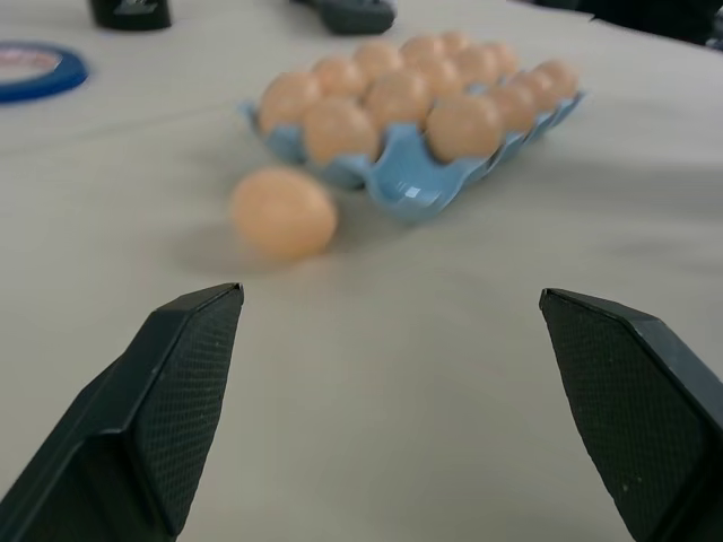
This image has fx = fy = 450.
**Question:** Nearer to camera: pixel <673, 523>, or the carton at <409, 186>?
**Answer:** pixel <673, 523>

**Question:** Which of pixel <138, 349> or pixel <441, 102> is the shorter distance from the camera?
**Answer:** pixel <138, 349>

**Question:** Between pixel <568, 82> and pixel <566, 366>, which is nearer the lens?
**Answer:** pixel <566, 366>

**Question:** Nearer to camera: pixel <510, 95>, or pixel <473, 166>?
**Answer:** pixel <473, 166>

